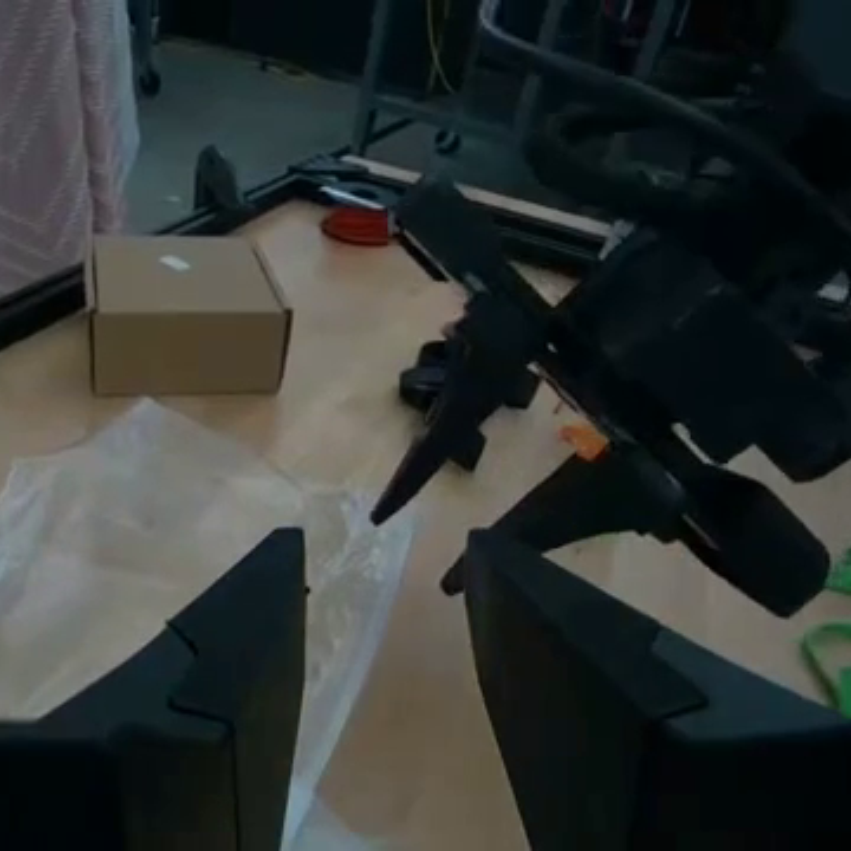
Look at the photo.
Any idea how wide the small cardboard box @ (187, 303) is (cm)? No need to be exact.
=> It measures about 10 cm.
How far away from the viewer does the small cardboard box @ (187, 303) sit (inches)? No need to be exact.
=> Approximately 16 in.
